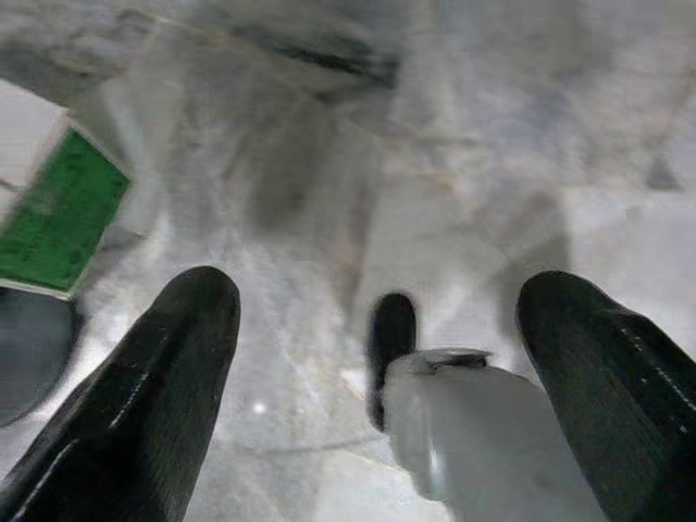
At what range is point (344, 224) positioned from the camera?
0.671 meters

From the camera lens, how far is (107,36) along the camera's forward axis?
2.247ft

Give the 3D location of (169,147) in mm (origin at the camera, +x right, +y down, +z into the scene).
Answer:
(-278, -172, 676)

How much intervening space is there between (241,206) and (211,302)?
608mm

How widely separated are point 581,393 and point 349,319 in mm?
589

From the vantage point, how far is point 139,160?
67.4cm

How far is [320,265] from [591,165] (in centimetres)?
44.8

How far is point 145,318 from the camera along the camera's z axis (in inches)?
3.08

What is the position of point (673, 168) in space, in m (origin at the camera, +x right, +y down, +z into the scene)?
(0.506, -0.145, 0.694)

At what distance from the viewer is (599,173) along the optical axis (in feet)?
2.259

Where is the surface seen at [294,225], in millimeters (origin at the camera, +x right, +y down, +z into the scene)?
(-86, -52, 670)

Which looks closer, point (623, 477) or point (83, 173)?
point (623, 477)

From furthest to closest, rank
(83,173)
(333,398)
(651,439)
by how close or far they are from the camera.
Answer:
(333,398), (83,173), (651,439)

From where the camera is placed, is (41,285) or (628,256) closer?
(41,285)

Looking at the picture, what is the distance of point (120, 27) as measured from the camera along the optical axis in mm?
686

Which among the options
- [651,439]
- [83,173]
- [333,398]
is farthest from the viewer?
[333,398]

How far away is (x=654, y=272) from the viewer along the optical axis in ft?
2.240

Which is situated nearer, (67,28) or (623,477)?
(623,477)

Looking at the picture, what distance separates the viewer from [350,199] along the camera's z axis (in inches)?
26.52

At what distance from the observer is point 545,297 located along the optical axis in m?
0.096

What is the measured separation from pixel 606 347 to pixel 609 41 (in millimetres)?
840

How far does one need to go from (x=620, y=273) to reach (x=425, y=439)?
0.562 m

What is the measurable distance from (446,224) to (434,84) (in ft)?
0.720
